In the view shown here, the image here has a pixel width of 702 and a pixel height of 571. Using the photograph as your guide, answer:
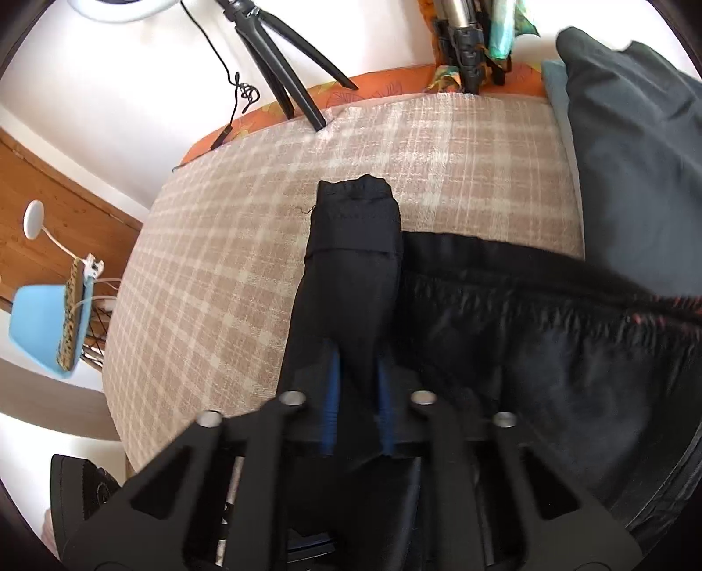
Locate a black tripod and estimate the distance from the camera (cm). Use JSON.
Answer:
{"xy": [280, 57], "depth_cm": 19.5}

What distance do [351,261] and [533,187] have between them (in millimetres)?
123

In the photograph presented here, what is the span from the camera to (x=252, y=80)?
325mm

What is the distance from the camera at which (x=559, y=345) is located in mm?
104

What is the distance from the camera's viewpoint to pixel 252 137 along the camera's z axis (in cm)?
32.3

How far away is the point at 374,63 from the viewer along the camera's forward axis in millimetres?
258

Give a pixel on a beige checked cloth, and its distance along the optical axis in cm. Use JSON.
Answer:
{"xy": [245, 280], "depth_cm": 21.1}

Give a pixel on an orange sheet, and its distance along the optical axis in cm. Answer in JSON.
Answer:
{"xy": [382, 87], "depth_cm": 25.0}

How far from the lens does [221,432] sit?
62 mm

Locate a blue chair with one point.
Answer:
[45, 324]

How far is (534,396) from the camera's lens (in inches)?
4.05

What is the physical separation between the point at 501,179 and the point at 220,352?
24.0 centimetres

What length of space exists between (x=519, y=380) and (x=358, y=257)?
0.101 metres

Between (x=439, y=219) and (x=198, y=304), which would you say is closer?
(x=439, y=219)

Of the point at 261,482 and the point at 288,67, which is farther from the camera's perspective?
the point at 288,67

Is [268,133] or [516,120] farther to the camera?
[268,133]

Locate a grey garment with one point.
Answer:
(637, 153)

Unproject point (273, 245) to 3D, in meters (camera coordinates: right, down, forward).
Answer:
(-0.063, -0.028, 0.211)

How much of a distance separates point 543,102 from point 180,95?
1.950 ft

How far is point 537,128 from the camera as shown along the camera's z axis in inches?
5.79

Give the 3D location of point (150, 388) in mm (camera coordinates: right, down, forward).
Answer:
(-228, 122, 227)

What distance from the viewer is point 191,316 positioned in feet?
0.761
